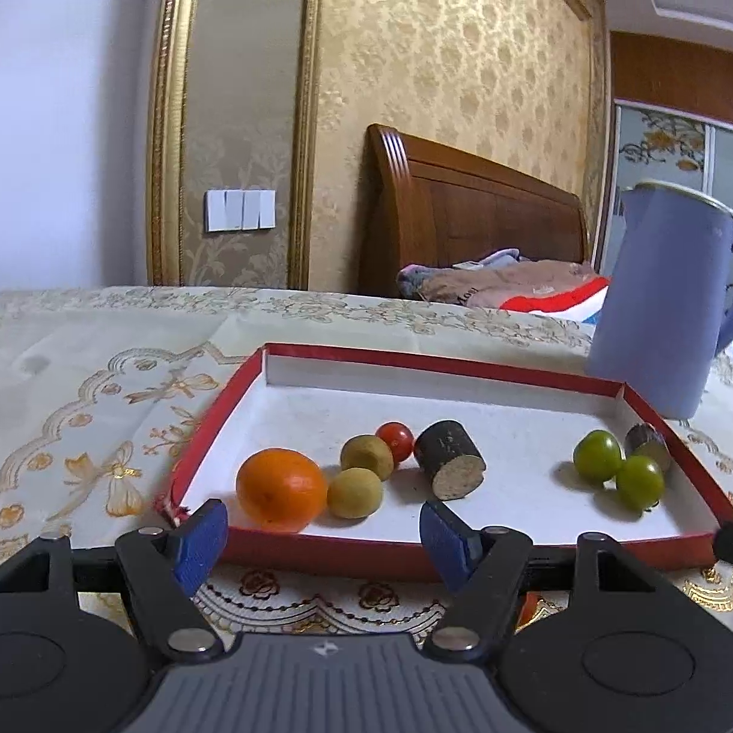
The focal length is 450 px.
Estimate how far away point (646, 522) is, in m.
0.227
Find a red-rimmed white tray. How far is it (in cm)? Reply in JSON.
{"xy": [297, 397], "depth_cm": 34.4}
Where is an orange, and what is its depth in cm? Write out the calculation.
Location: (280, 486)
Edge pixels: (251, 456), (310, 520)
Size in the image = sqrt((310 - 251)^2 + (520 - 456)^2) = 87 px
True size ≈ 4.1 cm
Distance from the camera = focal length * true size / size in the image = 450 * 4.1 / 87 = 21.2 cm
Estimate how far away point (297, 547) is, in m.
0.181
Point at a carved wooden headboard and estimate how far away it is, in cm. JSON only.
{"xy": [447, 204], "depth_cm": 130.7}
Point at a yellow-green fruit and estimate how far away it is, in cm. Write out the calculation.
Location: (357, 489)
Edge pixels: (355, 467), (355, 518)
Size in the image = 518 - 467 = 51 px
True size ≈ 2.6 cm
Distance from the camera = focal length * true size / size in the image = 450 * 2.6 / 51 = 22.9 cm
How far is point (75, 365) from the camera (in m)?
0.376
